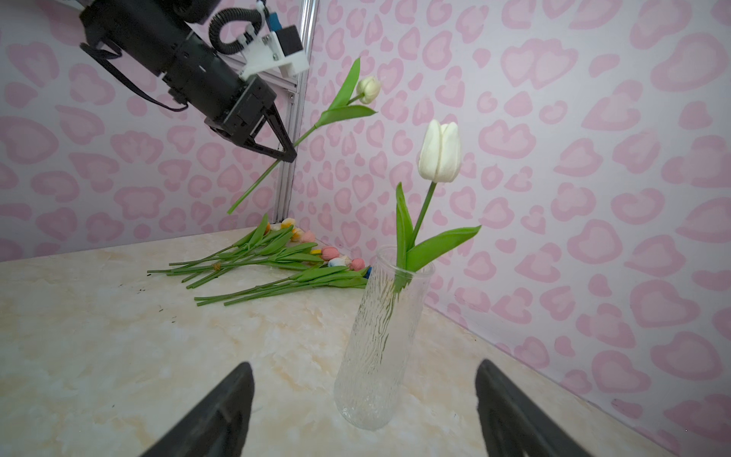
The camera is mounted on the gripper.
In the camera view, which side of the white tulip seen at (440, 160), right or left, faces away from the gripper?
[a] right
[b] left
a

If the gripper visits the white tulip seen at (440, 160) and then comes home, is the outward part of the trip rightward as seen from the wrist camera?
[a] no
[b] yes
b

